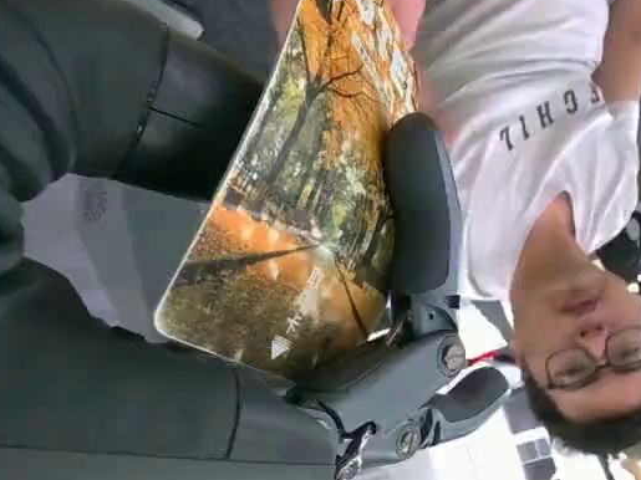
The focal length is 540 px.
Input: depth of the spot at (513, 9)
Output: 700 millimeters or so.
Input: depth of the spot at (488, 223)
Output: 709 millimeters or so.
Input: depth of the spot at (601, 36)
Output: 768 millimeters or so.
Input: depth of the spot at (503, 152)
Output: 716 millimeters or so.
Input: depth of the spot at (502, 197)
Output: 709 millimeters or so.
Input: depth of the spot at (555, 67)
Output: 723 millimeters or so.
